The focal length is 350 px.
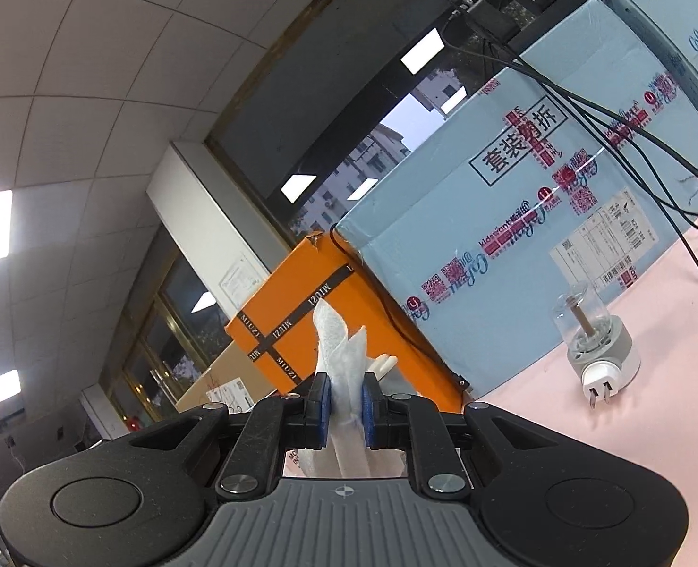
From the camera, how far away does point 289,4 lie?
183.6 cm

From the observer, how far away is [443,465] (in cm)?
6.0

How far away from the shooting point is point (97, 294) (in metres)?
2.964

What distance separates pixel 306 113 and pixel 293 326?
3.083 metres

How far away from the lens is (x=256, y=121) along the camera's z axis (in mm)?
2743

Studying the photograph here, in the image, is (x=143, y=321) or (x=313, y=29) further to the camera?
(x=143, y=321)

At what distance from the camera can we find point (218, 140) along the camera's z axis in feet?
8.566

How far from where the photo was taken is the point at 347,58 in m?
2.779

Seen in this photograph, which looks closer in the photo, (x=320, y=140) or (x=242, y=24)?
(x=242, y=24)

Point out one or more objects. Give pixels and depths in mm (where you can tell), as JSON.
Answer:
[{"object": "white tissue", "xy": [340, 353], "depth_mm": 129}, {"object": "grey container", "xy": [392, 382]}]

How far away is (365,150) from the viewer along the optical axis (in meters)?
3.208

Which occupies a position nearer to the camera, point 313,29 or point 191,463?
point 191,463

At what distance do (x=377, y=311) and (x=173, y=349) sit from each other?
12.267 ft

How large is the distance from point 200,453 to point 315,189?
3.459 metres

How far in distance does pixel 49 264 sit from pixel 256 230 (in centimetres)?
178.2

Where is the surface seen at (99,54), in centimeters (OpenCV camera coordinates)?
(-128.3, -121.7, 118.8)

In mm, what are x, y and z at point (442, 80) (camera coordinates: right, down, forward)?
(934, -2027, 3022)

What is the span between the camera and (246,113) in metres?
2.554
